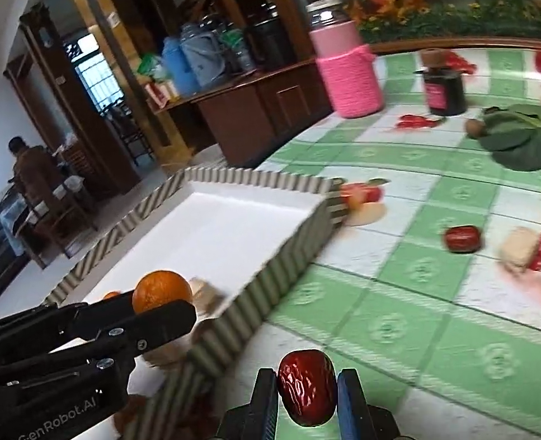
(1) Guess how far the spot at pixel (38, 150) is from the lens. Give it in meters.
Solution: 2.610 m
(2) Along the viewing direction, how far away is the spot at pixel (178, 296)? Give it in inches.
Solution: 7.0 in
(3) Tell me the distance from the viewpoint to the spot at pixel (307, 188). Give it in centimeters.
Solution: 30.3 cm
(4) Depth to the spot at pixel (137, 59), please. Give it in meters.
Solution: 1.843 m
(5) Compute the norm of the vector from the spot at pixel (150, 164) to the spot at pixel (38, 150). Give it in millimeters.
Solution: 1510 mm
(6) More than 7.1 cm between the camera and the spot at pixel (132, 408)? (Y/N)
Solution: Y
